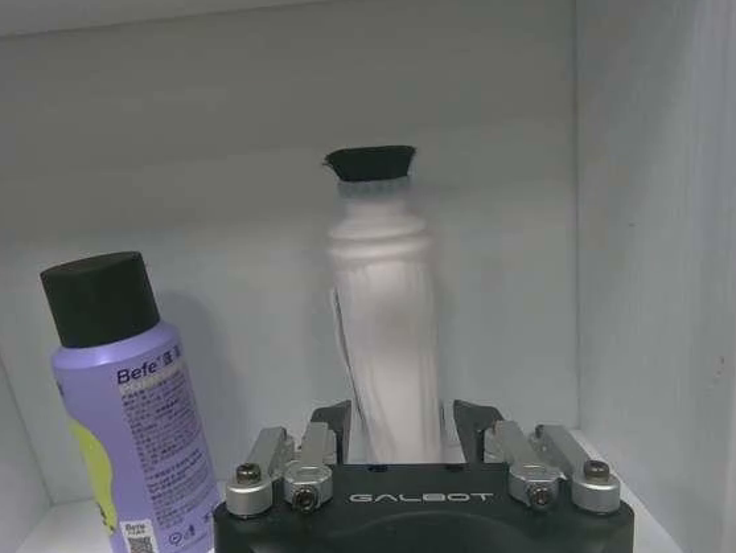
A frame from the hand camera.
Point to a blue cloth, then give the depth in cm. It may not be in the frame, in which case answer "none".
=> none
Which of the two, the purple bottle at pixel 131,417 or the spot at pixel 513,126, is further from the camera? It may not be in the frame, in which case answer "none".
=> The spot at pixel 513,126.
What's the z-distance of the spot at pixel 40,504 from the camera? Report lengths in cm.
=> 24.8 cm.
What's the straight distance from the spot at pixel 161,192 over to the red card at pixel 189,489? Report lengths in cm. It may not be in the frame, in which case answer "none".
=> none
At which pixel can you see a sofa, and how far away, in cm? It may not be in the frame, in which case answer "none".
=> none
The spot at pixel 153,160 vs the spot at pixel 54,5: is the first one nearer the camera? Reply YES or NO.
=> NO.
